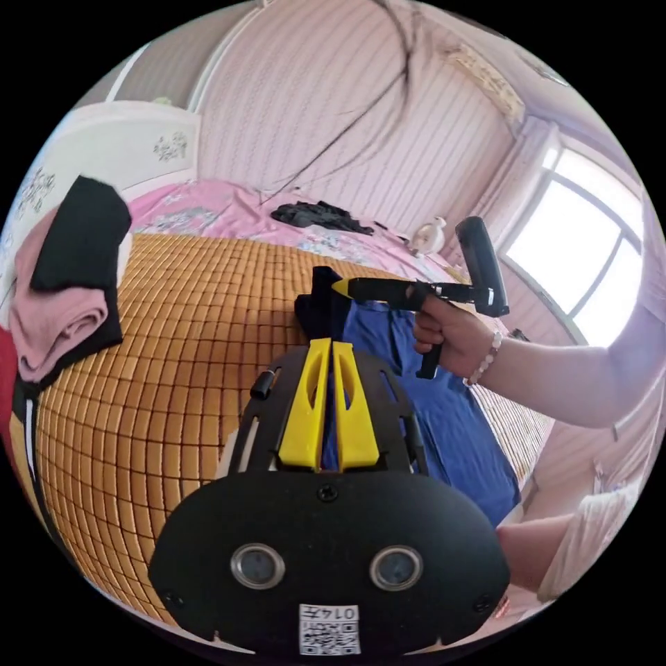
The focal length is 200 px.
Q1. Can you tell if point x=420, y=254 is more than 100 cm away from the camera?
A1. yes

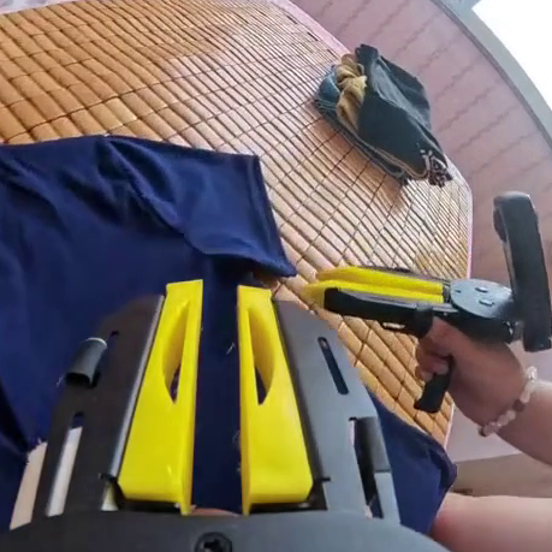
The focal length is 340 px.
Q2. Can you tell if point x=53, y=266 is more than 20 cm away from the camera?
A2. yes

